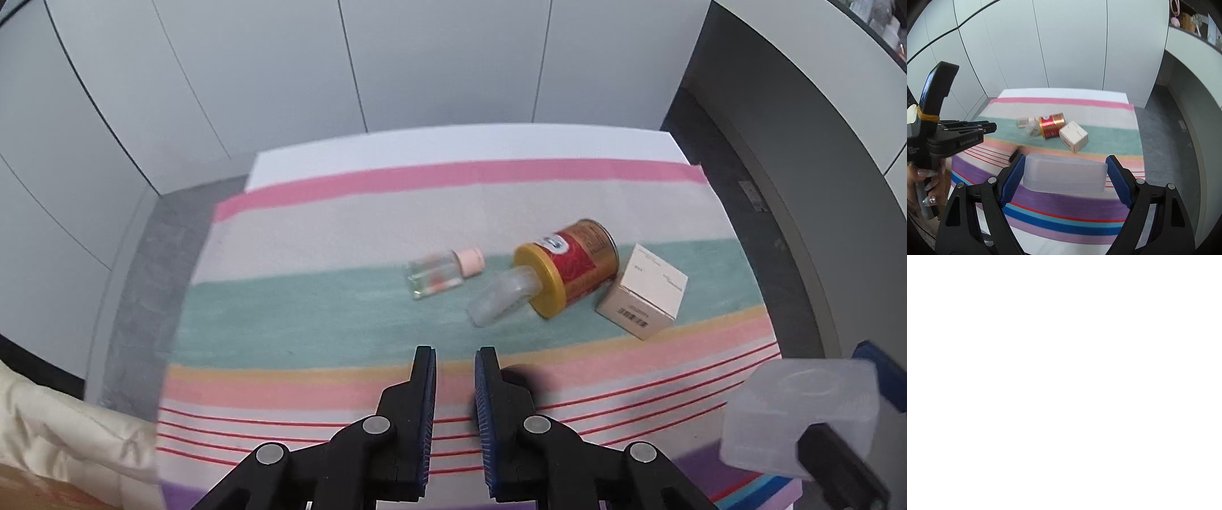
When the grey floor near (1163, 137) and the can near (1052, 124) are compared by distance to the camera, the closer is the can.
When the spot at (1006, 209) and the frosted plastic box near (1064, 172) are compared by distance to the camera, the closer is the frosted plastic box near (1064, 172).
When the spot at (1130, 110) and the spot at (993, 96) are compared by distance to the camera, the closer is the spot at (1130, 110).
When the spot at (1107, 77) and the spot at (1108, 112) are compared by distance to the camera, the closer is the spot at (1108, 112).
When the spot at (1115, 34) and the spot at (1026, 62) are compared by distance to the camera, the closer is the spot at (1115, 34).
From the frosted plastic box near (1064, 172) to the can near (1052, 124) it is 7.9 inches.
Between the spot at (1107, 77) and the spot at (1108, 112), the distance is 24.1 inches.
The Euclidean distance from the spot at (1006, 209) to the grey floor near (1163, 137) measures 43.1 inches.
